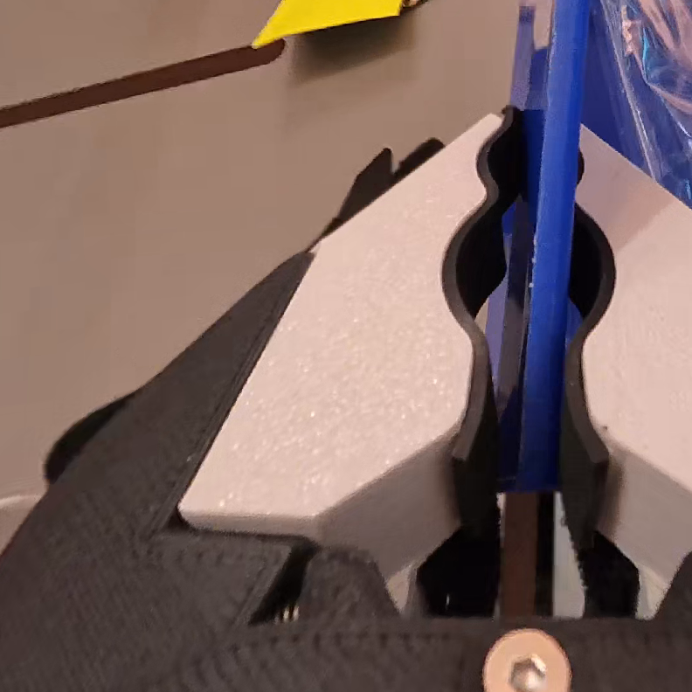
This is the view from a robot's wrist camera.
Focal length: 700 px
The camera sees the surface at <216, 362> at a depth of 8.7 cm.
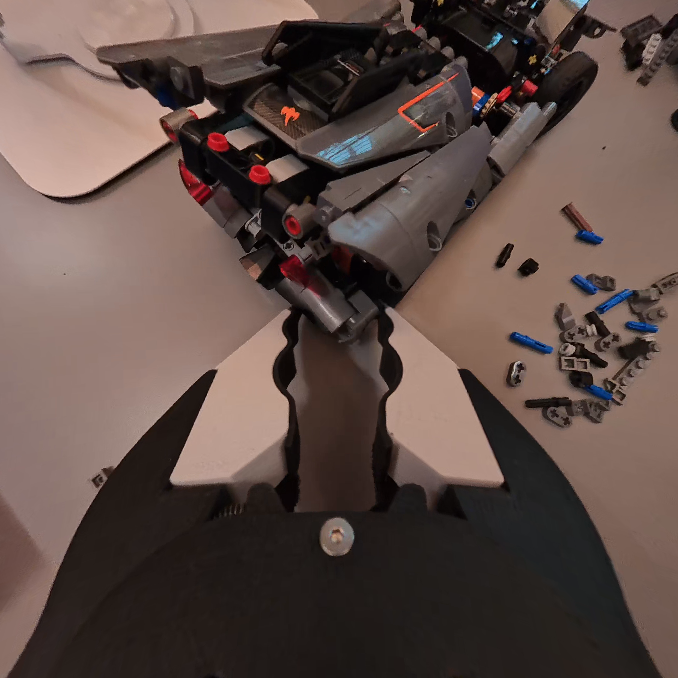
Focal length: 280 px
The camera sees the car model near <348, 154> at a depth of 8.8 cm.
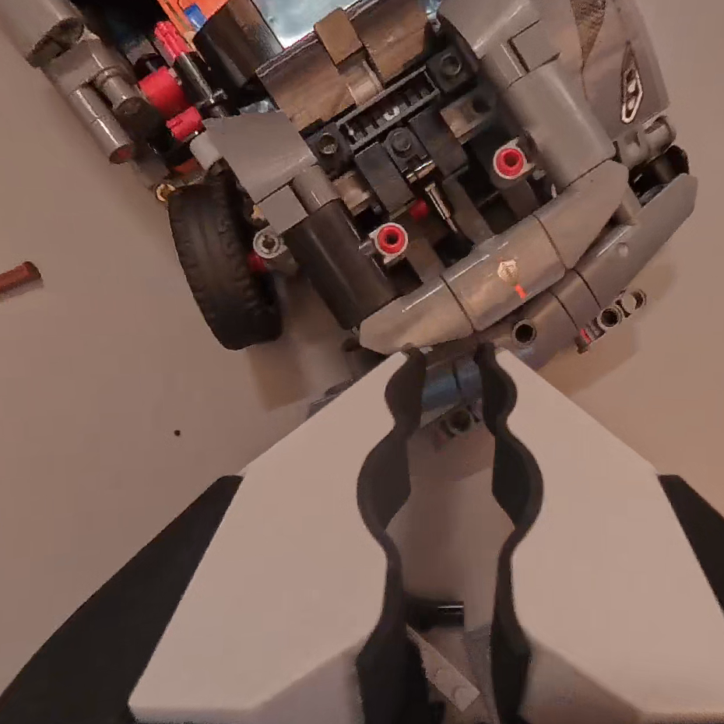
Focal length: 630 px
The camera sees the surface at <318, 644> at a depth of 6.8 cm.
